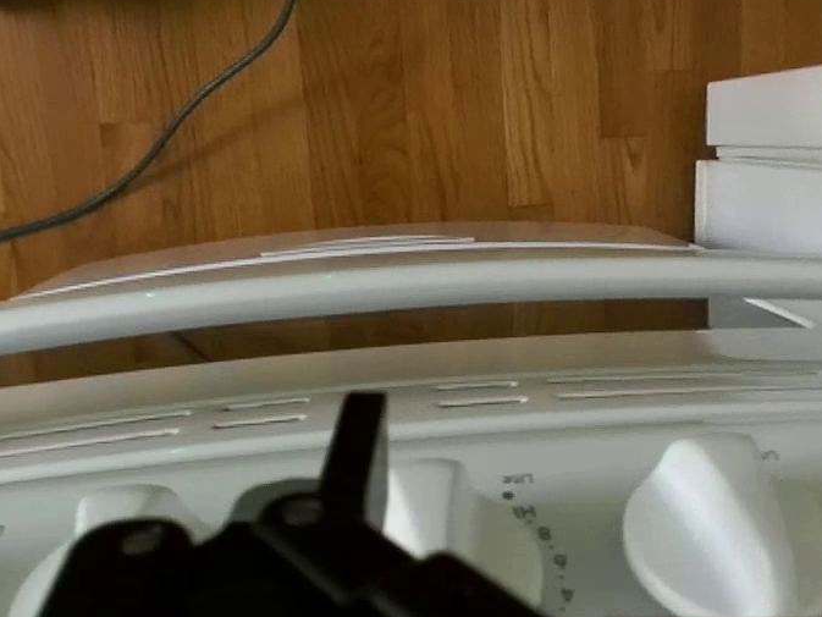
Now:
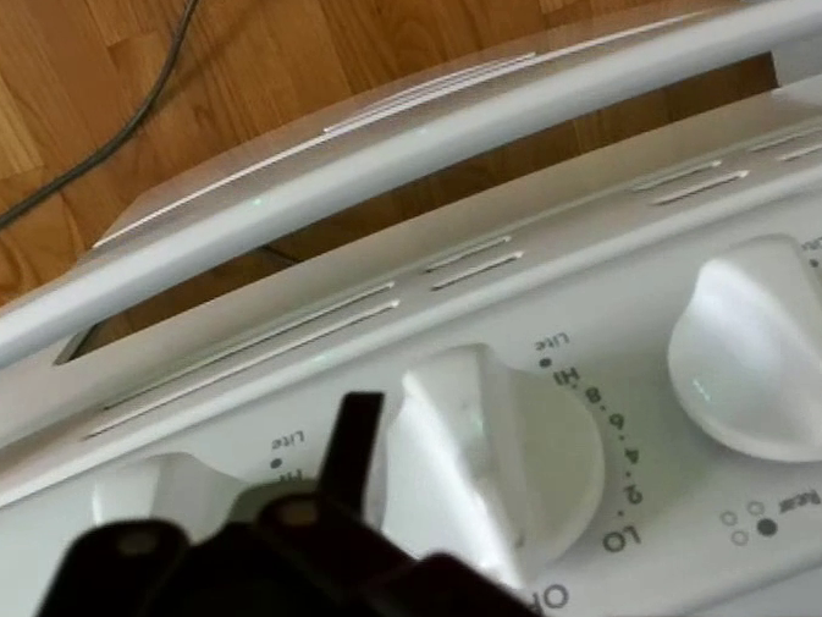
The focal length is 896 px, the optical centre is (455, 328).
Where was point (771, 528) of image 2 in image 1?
out of view
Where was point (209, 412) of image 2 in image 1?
out of view
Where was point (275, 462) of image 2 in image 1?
out of view
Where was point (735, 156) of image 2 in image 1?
[534, 383]
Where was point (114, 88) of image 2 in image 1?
[94, 162]
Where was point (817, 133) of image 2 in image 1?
[609, 383]
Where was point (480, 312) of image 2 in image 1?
[225, 461]
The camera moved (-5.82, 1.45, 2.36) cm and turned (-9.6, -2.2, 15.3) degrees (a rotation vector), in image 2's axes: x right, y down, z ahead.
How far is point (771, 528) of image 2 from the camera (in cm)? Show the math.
Match in image 1: out of view, so can't triangulate
Estimated depth: about 17.9 cm
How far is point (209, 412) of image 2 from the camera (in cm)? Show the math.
Match in image 1: out of view, so can't triangulate
Estimated depth: about 26.5 cm
